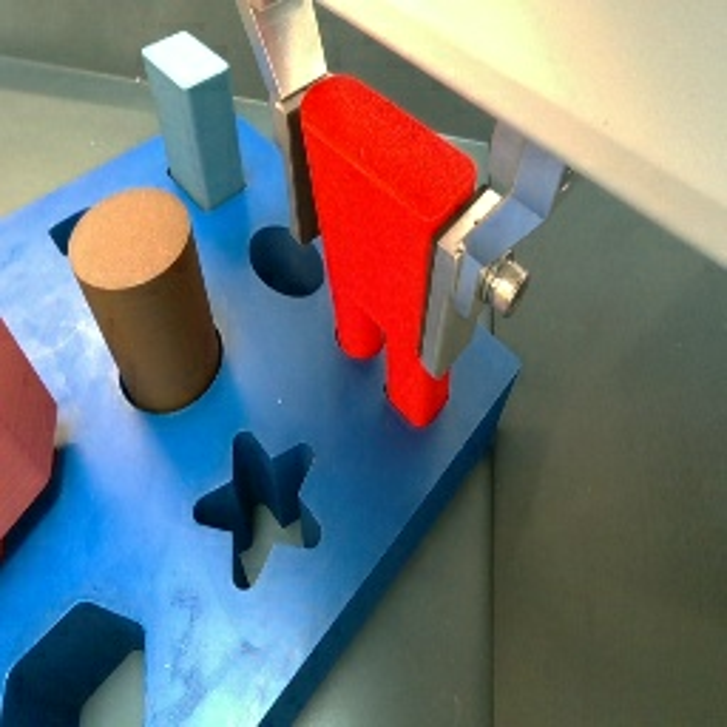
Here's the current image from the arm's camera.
farther from camera (the matte brown cylinder seen at column 143, row 293 vs pixel column 523, row 356) ... Pixel column 523, row 356
pixel column 379, row 472 camera distance ... 162 millimeters
extra depth of the pale blue rectangular block seen at column 194, row 109 over pixel column 322, row 112 ... 83 millimeters
pixel column 325, row 586 distance from lens ... 142 millimeters
